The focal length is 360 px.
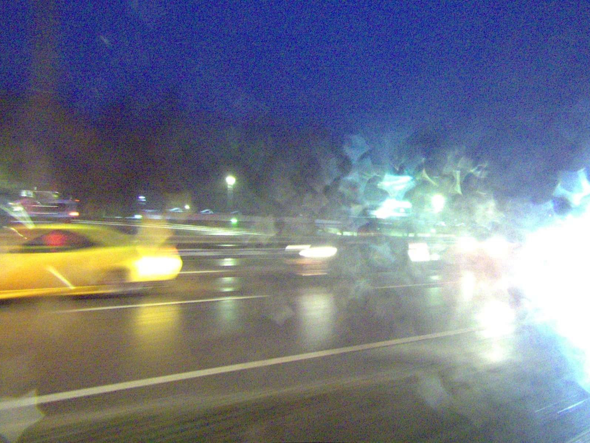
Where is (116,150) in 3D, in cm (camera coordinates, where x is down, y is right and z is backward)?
(-455, -1195, -2518)

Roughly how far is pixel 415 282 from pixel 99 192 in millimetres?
22650

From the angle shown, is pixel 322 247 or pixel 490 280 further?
pixel 322 247

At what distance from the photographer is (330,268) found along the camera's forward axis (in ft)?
29.5

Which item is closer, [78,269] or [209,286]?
[78,269]

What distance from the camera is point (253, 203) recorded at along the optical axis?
30.9 m

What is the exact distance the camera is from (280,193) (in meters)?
27.7

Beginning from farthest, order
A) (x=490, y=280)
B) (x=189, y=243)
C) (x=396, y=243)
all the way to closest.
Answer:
(x=189, y=243), (x=396, y=243), (x=490, y=280)

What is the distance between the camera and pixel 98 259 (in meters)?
6.67

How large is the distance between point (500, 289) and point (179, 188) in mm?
26276

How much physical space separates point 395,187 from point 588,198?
36329 mm

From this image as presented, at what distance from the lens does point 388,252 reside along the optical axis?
975cm

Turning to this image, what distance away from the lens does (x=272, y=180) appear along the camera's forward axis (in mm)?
30912

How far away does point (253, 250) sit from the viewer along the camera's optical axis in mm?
14835

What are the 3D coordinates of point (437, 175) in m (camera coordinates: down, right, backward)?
(-6.76, 22.09, -54.83)

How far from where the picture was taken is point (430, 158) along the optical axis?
172ft

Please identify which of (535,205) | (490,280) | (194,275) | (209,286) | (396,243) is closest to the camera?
(490,280)

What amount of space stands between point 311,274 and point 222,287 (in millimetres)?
2377

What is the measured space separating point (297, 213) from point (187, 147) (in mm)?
28602

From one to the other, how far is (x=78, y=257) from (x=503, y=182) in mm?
47047

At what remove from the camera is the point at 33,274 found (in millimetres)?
6276

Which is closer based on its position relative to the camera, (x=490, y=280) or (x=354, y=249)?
(x=490, y=280)

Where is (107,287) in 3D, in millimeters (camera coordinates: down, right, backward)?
(1138, -3347, -6707)
